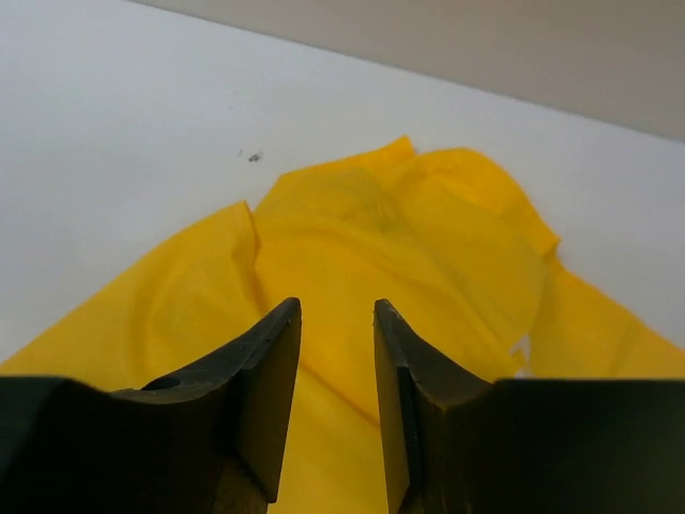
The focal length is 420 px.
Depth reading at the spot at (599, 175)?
about 38.8 cm
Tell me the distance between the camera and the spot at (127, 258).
about 37.0 cm
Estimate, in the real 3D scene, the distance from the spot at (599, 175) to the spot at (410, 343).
about 37.2 cm
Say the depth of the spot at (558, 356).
about 31.1 cm
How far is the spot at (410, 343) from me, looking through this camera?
about 10.0 cm
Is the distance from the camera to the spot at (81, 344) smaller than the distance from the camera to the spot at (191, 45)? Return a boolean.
true
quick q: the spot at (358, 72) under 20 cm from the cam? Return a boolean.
false
